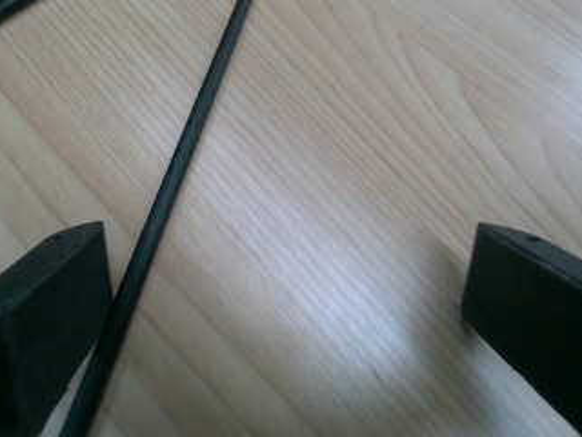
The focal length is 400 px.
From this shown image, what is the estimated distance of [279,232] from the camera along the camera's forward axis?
0.10 m

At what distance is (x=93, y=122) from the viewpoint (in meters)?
0.11

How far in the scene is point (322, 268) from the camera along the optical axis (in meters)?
0.10

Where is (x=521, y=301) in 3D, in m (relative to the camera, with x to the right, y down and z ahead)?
(0.041, 0.015, 0.075)

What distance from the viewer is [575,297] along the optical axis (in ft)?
0.21

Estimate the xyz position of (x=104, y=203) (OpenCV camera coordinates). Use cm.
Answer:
(-5.0, -0.4, 10.1)

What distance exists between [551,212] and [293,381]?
0.271ft

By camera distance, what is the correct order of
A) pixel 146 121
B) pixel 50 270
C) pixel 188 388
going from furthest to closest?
1. pixel 146 121
2. pixel 188 388
3. pixel 50 270

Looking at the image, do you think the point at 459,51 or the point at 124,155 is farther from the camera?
the point at 459,51

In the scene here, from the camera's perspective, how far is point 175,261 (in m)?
0.10

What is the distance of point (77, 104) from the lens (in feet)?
0.36

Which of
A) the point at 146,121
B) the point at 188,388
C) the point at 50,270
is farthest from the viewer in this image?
the point at 146,121

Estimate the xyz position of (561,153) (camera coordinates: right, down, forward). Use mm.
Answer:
(76, -18, 120)

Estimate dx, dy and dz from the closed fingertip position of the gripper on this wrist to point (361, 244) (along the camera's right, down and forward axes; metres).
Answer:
(0.020, -0.002, -0.008)

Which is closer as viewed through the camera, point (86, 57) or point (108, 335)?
point (108, 335)

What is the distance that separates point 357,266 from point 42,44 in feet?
0.38

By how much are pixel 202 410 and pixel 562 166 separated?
11.6 cm

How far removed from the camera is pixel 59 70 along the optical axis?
11.4 centimetres

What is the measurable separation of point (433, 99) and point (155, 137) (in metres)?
0.08

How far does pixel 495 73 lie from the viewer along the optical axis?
12.7cm

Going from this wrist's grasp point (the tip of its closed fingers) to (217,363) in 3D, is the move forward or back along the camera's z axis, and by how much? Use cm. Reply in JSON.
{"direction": "back", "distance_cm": 2.1}

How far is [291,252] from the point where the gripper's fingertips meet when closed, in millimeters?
11

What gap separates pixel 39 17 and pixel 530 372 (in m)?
0.16

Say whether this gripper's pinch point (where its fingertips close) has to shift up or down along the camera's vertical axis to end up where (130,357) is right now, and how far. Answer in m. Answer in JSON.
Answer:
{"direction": "down", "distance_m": 0.024}

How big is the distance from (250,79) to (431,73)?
0.183ft

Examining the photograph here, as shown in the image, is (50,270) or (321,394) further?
(321,394)

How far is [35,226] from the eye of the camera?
0.10 metres
